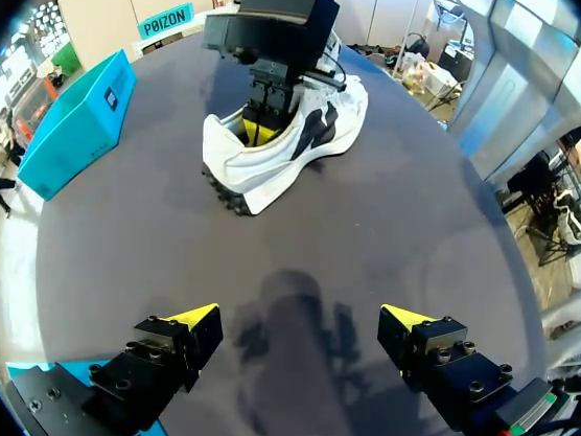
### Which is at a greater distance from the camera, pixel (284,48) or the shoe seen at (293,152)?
shoe seen at (293,152)

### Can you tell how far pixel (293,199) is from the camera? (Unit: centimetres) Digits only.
28.0

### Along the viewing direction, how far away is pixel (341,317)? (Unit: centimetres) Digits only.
21.9

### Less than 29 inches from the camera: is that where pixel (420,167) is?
Yes

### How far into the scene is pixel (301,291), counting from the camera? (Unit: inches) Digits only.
9.2

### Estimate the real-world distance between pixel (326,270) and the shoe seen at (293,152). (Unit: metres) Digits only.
0.138

